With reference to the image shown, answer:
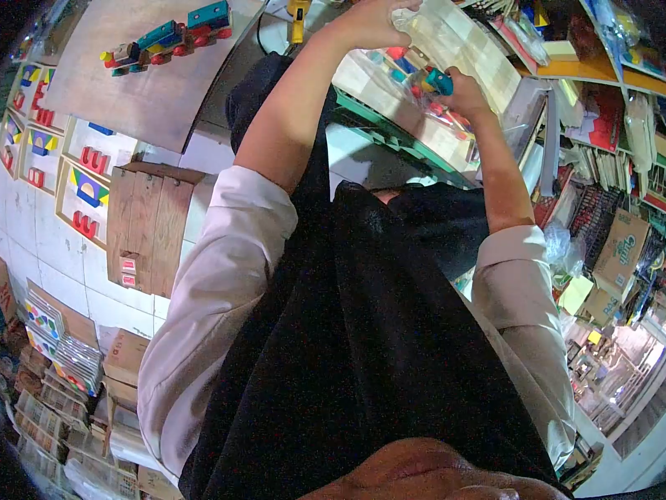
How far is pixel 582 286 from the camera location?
0.98m

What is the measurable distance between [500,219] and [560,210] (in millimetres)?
857

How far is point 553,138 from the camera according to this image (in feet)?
1.32

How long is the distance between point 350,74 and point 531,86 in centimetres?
54.0

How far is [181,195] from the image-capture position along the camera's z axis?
594 mm

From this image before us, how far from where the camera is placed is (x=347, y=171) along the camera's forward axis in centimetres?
82.0

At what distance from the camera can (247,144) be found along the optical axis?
249 mm

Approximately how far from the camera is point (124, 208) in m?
0.55

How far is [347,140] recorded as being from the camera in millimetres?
783

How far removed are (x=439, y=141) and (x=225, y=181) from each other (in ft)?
1.61

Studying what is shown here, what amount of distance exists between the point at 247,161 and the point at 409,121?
0.40 m

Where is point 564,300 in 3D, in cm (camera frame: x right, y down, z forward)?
(131.7, 28.9, 99.6)

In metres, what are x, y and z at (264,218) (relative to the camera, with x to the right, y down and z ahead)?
(-0.068, -0.031, 0.246)

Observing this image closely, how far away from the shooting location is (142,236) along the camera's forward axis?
0.60 metres

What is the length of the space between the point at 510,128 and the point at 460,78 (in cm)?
30.6

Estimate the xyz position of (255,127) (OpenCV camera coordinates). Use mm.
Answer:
(-85, -130, 244)

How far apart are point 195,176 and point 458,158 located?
2.286 ft

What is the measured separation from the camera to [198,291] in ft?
0.60
